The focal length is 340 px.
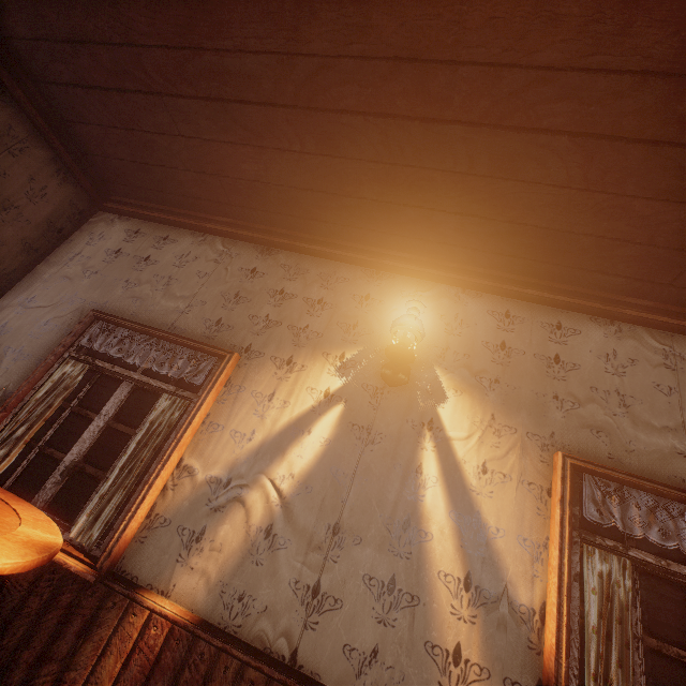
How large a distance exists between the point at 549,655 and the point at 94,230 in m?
5.34

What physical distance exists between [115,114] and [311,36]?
7.10 ft

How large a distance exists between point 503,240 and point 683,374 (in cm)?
163

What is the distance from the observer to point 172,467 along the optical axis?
2.40 meters

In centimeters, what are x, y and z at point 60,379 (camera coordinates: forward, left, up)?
(284, 234, -31)

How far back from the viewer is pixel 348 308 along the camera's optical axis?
3090 millimetres

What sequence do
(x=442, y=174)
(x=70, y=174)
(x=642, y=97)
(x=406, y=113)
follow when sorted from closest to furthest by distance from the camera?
(x=642, y=97), (x=406, y=113), (x=442, y=174), (x=70, y=174)

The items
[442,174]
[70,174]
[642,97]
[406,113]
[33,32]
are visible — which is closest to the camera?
[642,97]

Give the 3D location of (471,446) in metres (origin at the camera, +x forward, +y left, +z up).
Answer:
(2.36, -0.88, -0.71)

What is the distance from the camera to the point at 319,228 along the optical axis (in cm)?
342

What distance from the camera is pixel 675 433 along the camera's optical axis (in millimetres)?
2311

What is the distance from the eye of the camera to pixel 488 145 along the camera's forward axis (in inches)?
89.7

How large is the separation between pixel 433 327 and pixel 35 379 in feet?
10.9

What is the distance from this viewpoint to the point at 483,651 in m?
1.79

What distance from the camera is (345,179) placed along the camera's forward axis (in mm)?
2865

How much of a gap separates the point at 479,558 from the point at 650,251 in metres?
2.43

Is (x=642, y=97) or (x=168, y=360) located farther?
(x=168, y=360)

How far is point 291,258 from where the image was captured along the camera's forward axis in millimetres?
3486

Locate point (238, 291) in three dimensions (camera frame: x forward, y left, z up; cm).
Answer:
(330, 101, 50)

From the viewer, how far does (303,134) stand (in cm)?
267

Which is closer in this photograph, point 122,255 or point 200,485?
point 200,485

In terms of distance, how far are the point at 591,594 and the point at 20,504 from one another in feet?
11.1

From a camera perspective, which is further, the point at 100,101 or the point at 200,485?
the point at 100,101
